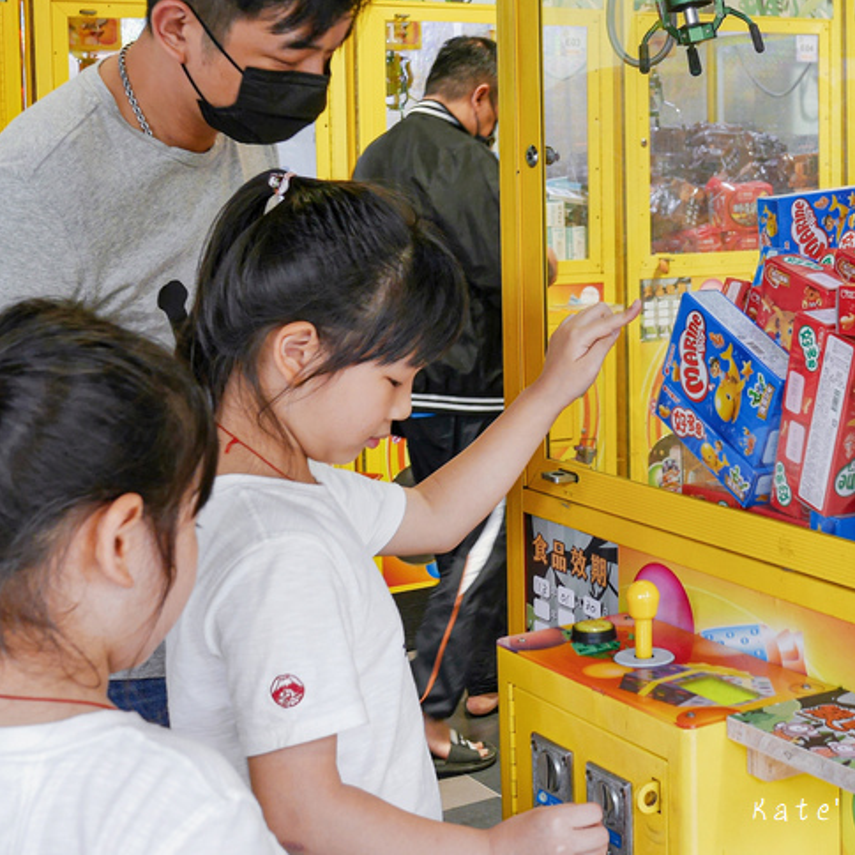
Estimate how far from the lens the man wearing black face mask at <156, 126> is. About 212.9 cm from the camera.
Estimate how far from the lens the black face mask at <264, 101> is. About 210.9 cm from the camera.
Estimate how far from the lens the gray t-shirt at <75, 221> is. About 202.1 cm from the camera.
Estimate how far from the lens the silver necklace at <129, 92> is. About 211.9 cm from the camera.
